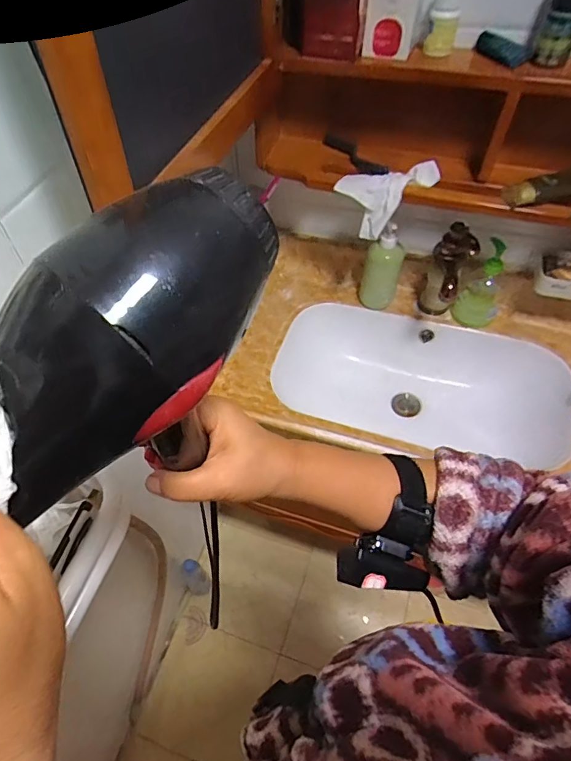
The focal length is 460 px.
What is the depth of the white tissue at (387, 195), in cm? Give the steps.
Edge pixels: (359, 206), (437, 163)
Actual span ~ 15.4 cm
Apparent span = sqrt((437 - 359)**2 + (206 - 163)**2) = 89 px
Depth = focal length * actual span / apparent span = 460 * 15.4 / 89 = 79.6 cm
